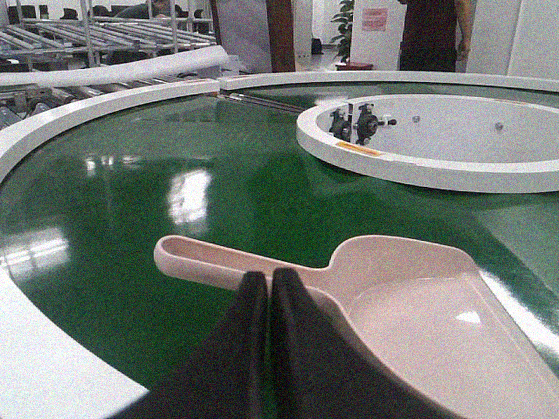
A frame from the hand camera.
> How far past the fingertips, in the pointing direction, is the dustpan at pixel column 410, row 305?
21.2 cm
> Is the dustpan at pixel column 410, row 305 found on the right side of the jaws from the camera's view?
yes
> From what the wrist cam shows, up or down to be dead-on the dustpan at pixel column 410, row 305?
down
